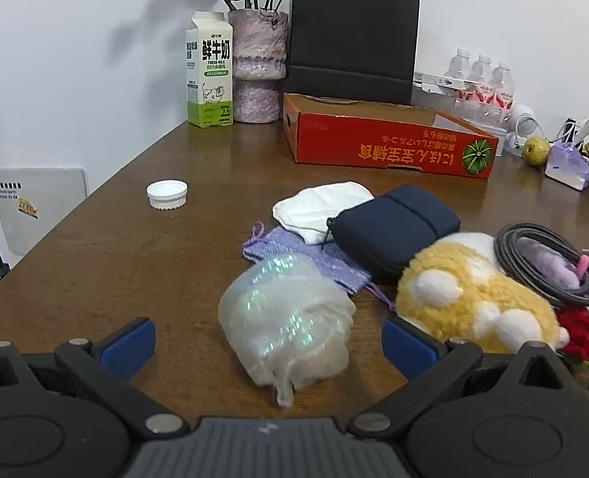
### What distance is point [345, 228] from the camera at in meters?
The depth of point [345, 228] is 0.262 meters.

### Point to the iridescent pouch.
[288, 325]

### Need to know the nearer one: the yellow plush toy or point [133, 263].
When the yellow plush toy and point [133, 263] are compared by distance to the camera, the closer is the yellow plush toy.

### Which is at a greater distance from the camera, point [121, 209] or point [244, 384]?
Between point [244, 384] and point [121, 209], the one that lies farther from the camera is point [121, 209].

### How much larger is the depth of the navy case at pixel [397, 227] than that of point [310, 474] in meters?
Depth-wise, the navy case at pixel [397, 227] exceeds point [310, 474] by 0.220 meters.

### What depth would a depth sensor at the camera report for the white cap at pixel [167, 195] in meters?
The scene depth at the white cap at pixel [167, 195] is 0.329 meters.

